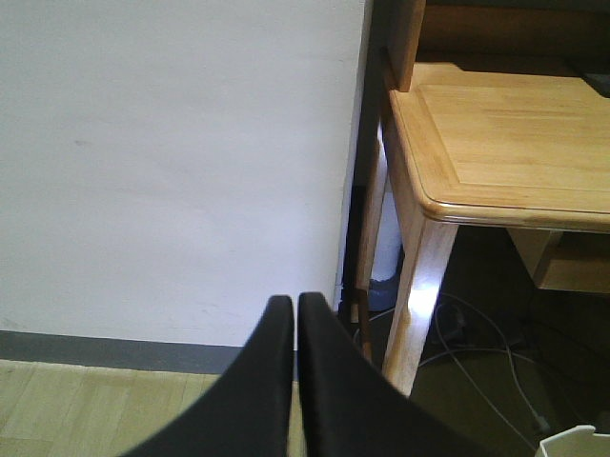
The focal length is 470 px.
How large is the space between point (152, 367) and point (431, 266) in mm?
857

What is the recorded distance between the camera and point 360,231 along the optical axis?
1.208 m

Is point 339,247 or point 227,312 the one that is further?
point 227,312

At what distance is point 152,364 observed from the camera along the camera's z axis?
115.7cm

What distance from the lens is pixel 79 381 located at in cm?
114.7

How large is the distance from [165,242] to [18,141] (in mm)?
307

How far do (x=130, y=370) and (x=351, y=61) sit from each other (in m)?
0.919

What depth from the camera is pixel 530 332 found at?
4.310 feet

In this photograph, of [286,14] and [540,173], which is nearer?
[540,173]

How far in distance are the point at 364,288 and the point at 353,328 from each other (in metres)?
0.113

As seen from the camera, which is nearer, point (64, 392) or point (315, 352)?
point (315, 352)

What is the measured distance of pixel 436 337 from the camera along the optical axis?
1.280 metres

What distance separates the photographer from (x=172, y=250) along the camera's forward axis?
0.943 metres

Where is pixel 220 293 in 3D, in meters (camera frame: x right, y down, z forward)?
(-0.156, 0.181, 1.005)

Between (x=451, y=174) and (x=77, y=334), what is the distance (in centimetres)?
96.2

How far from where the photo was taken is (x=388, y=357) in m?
0.693

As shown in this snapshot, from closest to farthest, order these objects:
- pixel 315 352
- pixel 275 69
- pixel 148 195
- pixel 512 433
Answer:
pixel 315 352 → pixel 275 69 → pixel 148 195 → pixel 512 433

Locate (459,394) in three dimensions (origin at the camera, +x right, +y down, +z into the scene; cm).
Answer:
(40.2, 45.2, 115.4)

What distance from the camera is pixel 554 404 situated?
1137 mm

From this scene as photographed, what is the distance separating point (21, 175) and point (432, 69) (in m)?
0.753

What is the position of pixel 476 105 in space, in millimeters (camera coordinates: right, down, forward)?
(265, -151, 691)

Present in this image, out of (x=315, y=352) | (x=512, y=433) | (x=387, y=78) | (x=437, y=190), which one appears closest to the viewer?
(x=315, y=352)

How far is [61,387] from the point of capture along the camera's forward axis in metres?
1.131
